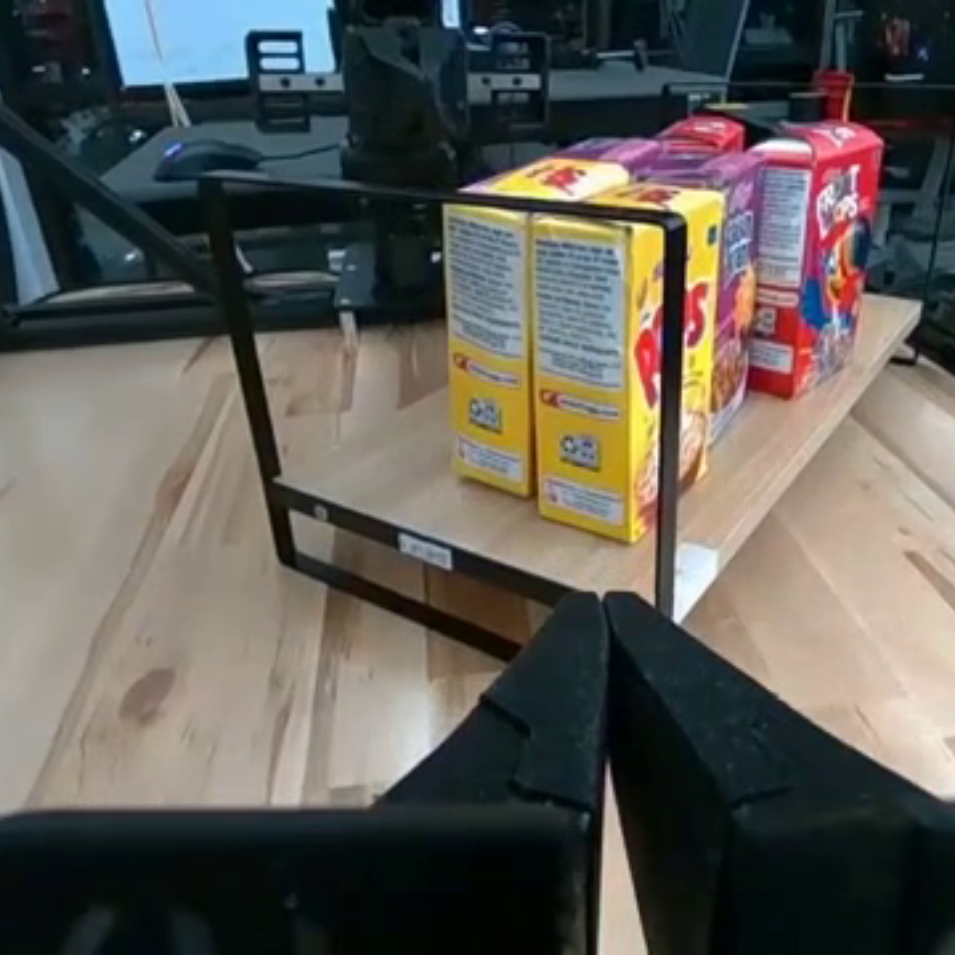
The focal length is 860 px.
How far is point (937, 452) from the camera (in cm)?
48.4
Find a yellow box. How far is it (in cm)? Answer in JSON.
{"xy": [598, 255], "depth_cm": 28.2}
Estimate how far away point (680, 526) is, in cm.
34.0
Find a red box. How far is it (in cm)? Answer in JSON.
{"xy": [826, 155], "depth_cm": 39.3}
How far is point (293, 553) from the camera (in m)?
0.408
